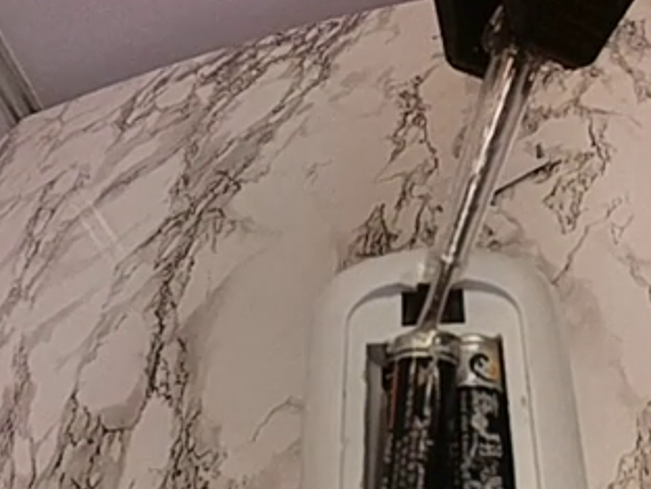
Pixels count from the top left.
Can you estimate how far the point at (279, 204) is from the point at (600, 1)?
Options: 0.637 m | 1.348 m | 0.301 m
0.301 m
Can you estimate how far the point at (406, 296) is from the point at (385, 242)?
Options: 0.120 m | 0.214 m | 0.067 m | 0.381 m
0.214 m
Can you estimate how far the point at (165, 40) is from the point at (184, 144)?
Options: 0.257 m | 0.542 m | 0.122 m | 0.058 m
0.257 m
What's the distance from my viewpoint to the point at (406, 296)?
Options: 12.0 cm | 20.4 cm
12.0 cm
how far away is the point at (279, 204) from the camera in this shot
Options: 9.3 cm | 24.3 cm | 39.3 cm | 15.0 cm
39.3 cm
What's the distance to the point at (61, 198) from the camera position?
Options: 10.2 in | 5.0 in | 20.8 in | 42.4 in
20.8 in
